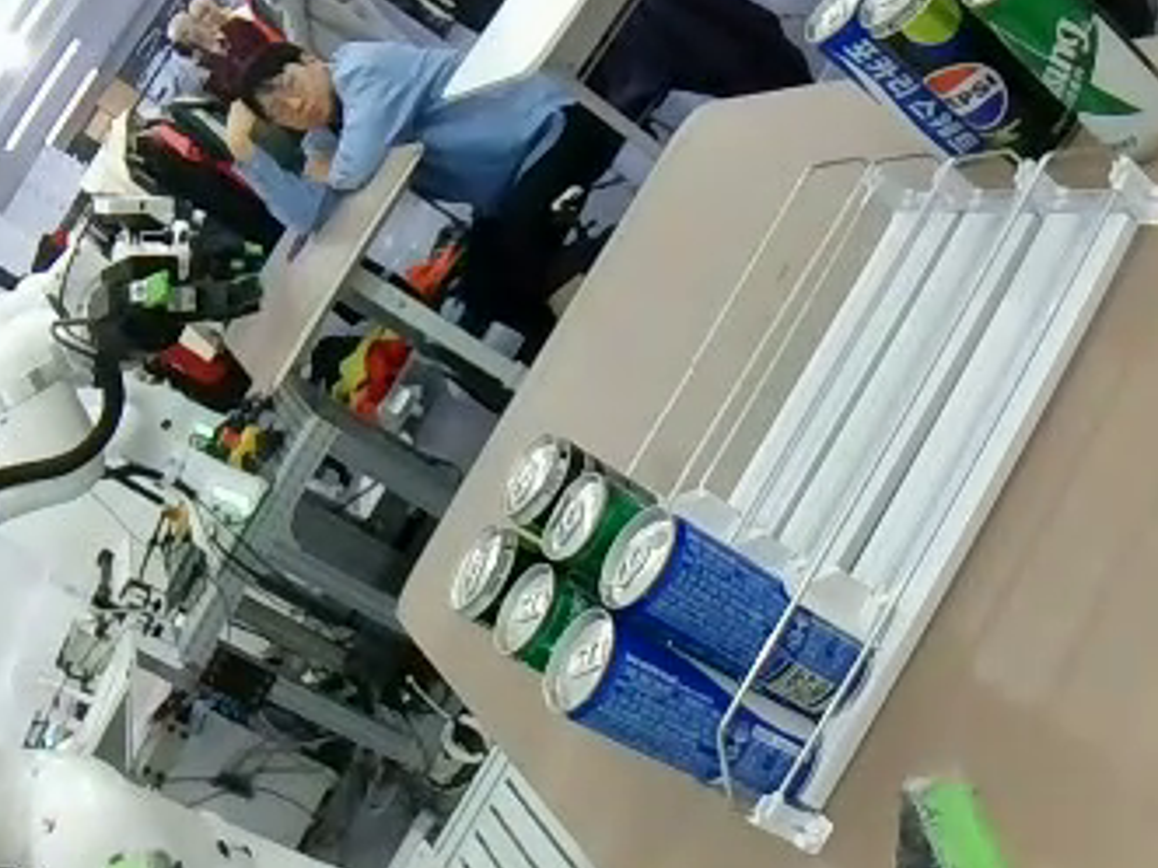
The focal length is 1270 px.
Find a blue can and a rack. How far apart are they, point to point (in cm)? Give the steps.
Blue can: pixel (680, 582), depth ≈ 56.1 cm
Rack: pixel (851, 467), depth ≈ 71.9 cm
Gap in the image plane ≈ 11.7 cm
Depth gap = 71.9 - 56.1 = 15.8 cm
Distance = sqrt(gap in the image plane^2 + depth gap^2) = sqrt(11.7^2 + 15.8^2) = 19.7 cm
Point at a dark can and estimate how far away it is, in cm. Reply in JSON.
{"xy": [911, 12], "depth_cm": 65.4}
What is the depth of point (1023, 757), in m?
0.522
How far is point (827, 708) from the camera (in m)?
0.612
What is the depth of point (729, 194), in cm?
106.6
